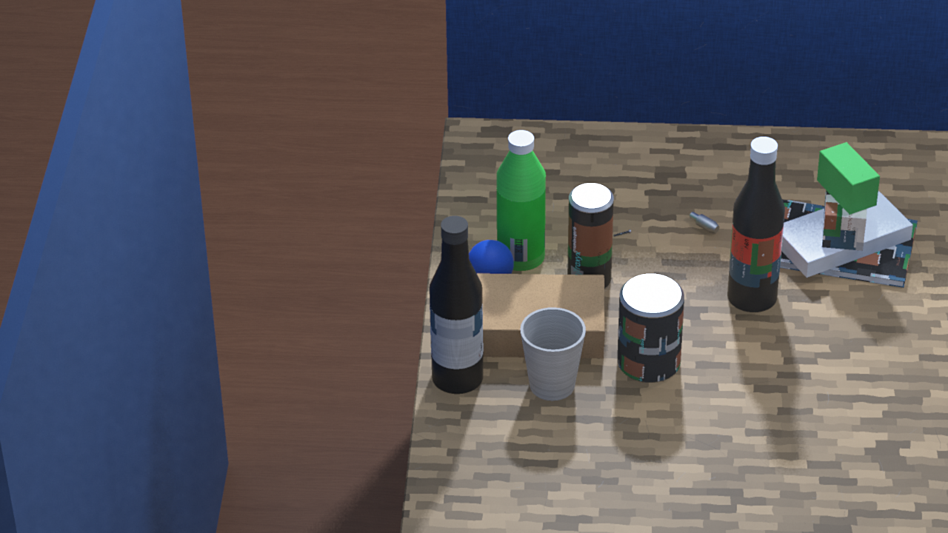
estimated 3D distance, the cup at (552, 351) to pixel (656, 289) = 0.15 meters
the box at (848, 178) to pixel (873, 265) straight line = 0.13 meters
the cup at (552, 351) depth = 2.93 meters
